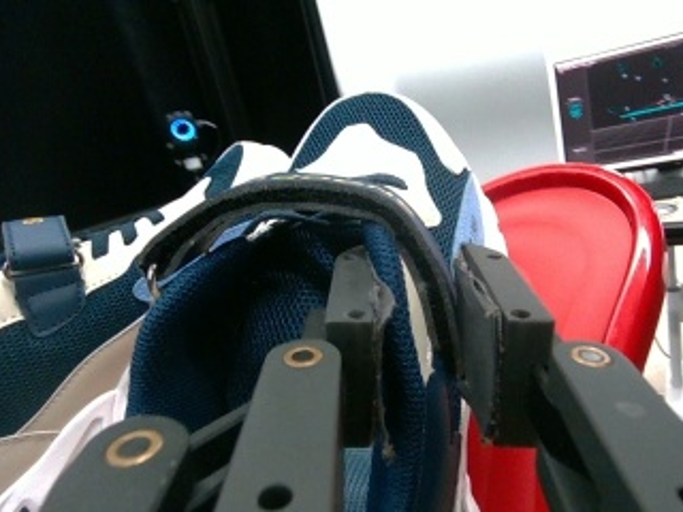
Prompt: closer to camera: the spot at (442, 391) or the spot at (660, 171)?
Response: the spot at (442, 391)

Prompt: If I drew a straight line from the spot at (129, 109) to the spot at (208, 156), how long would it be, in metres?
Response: 0.23 metres

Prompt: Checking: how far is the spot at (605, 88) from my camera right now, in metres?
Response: 1.29 metres

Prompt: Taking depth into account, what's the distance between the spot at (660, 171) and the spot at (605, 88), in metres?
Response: 0.31 metres

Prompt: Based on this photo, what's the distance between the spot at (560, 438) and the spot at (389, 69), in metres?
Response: 1.63 metres

